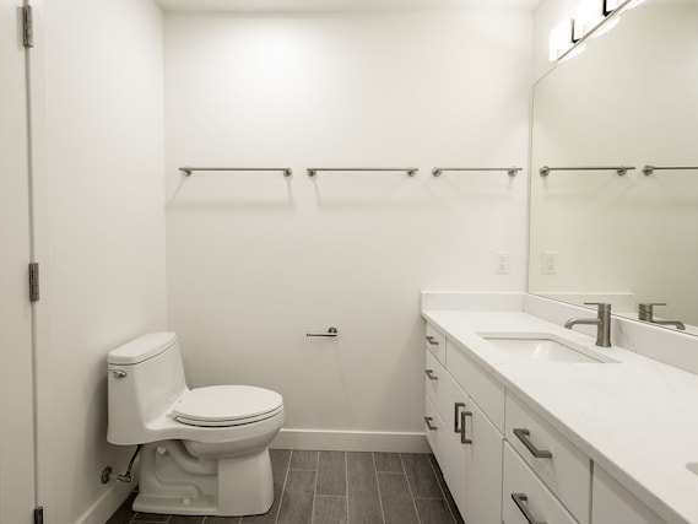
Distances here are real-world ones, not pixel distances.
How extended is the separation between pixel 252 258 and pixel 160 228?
0.53 meters

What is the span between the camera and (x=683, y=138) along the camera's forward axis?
115 centimetres

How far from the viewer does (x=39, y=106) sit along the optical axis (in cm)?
114

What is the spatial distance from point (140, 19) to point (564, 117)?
2179 millimetres

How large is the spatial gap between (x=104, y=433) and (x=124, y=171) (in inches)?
46.8

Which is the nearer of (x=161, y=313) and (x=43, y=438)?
(x=43, y=438)

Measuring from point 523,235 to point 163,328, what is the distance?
2.13m

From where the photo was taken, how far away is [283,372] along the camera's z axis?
2.05 metres

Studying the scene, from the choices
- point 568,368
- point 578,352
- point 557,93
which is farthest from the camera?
point 557,93

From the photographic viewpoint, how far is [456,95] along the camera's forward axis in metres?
2.00

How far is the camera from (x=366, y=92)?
1996 millimetres

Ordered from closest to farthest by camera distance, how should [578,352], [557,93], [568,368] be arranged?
[568,368]
[578,352]
[557,93]

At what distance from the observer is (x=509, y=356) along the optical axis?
1171 millimetres

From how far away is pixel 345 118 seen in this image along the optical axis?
6.56 ft

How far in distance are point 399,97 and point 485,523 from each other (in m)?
1.98

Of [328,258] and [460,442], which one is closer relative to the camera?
[460,442]

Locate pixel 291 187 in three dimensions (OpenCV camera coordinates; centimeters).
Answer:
(-33, -43, 200)

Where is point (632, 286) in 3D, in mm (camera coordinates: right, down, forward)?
(1080, 94, 1365)

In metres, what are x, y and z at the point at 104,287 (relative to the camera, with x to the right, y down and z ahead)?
(-1.05, 0.11, 1.50)

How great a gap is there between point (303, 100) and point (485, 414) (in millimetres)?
1788

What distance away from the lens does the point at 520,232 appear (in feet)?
6.69

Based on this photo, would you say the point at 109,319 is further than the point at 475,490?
Yes

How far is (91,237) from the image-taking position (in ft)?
4.63
